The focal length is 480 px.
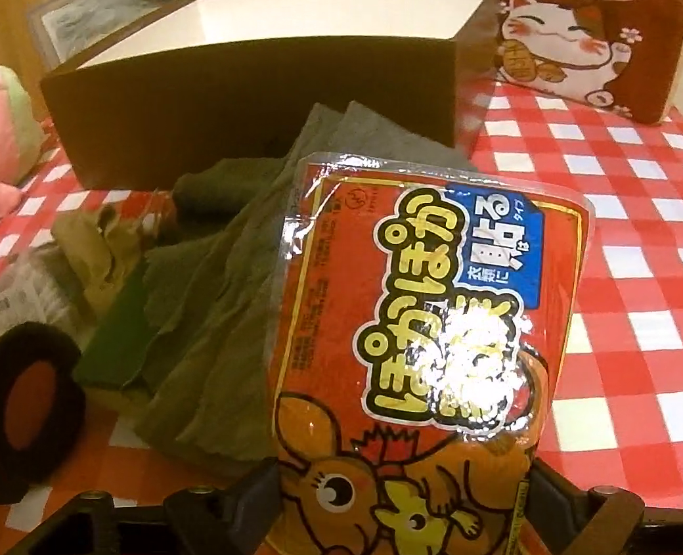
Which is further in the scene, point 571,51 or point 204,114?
point 571,51

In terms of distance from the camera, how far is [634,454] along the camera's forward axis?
0.174 meters

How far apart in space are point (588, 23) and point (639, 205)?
189 millimetres

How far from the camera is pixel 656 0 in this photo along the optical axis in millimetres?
298

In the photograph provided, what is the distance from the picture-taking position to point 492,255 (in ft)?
0.440

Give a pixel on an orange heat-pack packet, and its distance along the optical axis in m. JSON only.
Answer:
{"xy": [424, 347], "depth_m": 0.130}

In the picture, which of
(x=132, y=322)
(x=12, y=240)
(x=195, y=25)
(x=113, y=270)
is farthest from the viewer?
(x=195, y=25)

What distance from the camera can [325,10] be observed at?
46.2 centimetres

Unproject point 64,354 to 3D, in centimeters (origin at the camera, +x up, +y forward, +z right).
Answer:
(-3.4, 22.5, -14.6)

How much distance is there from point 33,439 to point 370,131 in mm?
232

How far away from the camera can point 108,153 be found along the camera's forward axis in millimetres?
368

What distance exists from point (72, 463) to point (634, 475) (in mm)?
269

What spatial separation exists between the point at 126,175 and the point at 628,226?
0.383 m

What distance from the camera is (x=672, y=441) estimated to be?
17.4 cm

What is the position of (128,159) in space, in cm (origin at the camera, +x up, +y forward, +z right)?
(9.9, 36.5, -17.4)

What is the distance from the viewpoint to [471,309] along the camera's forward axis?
130 millimetres

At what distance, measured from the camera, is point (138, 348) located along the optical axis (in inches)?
8.74

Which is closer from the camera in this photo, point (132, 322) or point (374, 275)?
point (374, 275)
